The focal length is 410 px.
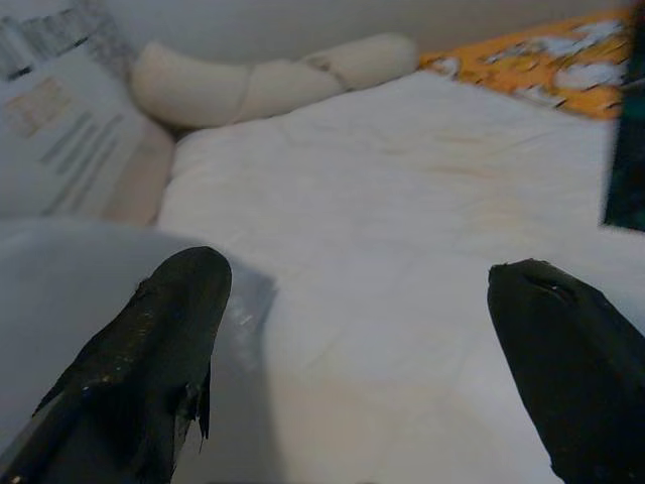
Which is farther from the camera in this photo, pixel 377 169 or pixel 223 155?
pixel 223 155

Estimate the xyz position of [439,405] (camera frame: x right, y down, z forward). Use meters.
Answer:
(0.085, 0.120, 0.310)

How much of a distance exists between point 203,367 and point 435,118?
0.806 m

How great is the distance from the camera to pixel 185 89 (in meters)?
0.959

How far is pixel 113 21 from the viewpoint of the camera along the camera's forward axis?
99.1cm

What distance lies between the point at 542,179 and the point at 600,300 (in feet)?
1.771

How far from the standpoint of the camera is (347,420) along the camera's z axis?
1.027ft

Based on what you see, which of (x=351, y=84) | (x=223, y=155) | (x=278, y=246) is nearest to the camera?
(x=278, y=246)

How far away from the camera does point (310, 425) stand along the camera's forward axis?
0.316 m

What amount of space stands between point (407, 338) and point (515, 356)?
0.941 feet

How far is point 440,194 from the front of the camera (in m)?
0.569

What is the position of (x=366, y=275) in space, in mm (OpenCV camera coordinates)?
(44, 34, 454)

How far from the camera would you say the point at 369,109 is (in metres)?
0.907

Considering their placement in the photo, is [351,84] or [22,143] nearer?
[22,143]

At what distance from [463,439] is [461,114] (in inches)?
26.20

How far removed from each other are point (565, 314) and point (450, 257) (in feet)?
1.281

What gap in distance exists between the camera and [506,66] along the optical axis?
3.181ft

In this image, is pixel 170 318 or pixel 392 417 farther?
pixel 392 417

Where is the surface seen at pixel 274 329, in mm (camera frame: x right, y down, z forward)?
(-50, 84, 410)

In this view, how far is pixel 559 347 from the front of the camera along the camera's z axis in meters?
0.075

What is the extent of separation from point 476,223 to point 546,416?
44.4 centimetres

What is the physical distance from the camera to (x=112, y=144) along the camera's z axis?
714mm

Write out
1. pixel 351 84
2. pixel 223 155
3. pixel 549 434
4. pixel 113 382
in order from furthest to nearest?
pixel 351 84 > pixel 223 155 > pixel 549 434 > pixel 113 382
